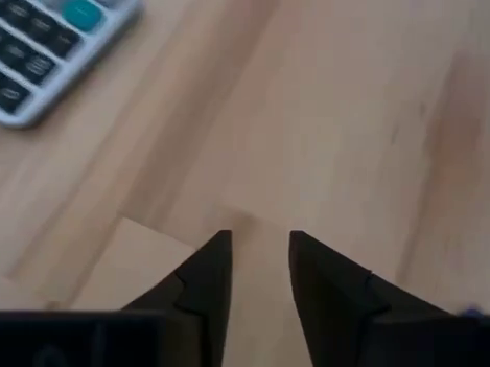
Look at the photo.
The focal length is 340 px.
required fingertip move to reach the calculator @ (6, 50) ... left: 14.3 cm, up: 6.6 cm and forward: 11.2 cm
